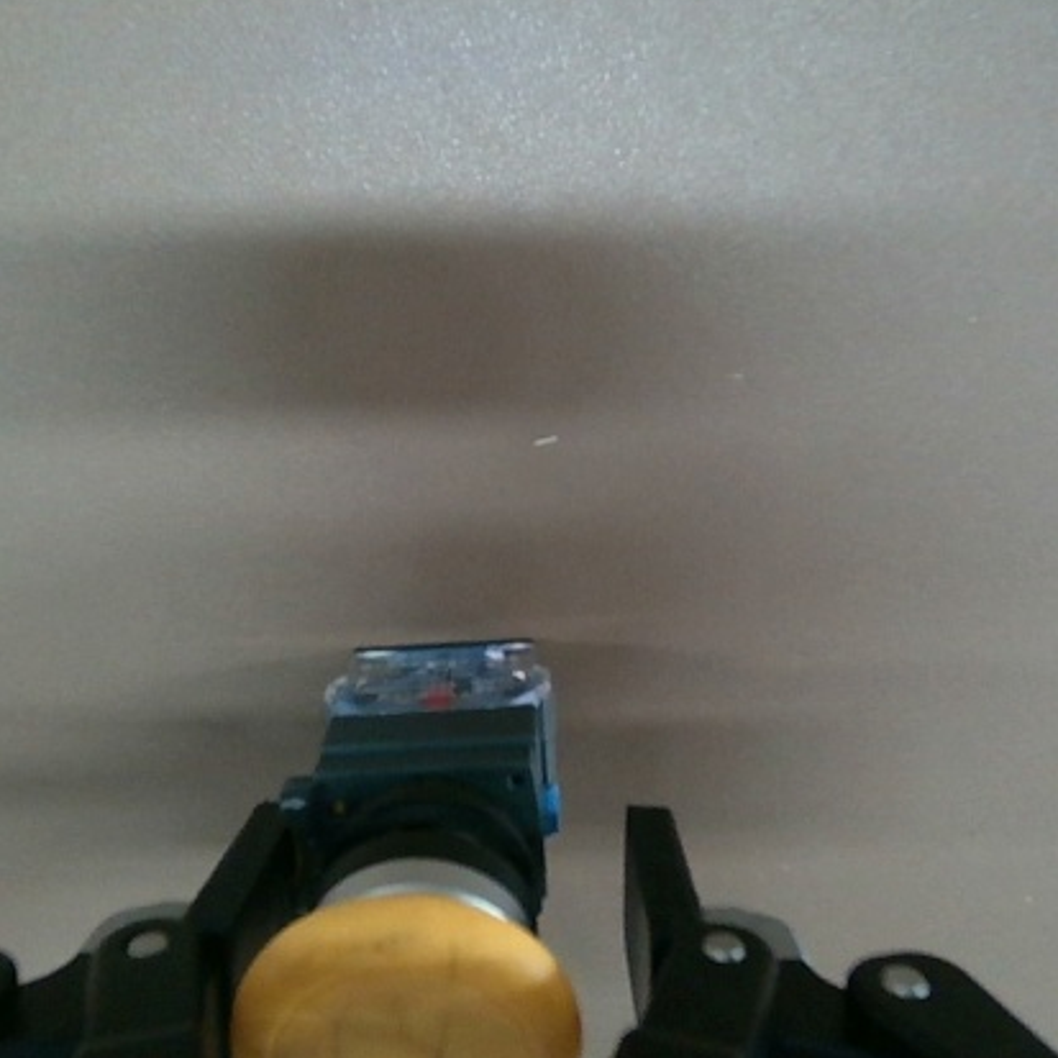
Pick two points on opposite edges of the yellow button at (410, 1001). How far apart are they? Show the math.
True size ≈ 3.6 cm
Opposite edges: (234, 1001), (575, 1001)
Size in pixels = 575 - 234 = 341 px
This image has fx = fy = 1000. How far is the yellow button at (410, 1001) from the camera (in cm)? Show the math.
Depth = focal length · true size / size in pixels = 1000 · 3.6 / 341 = 10.6 cm
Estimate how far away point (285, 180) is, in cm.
15.6
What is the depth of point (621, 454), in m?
0.17
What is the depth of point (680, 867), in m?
0.14
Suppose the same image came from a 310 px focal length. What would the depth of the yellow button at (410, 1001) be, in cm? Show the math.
Depth = focal length · true size / size in pixels = 310 · 3.6 / 341 = 3.3 cm
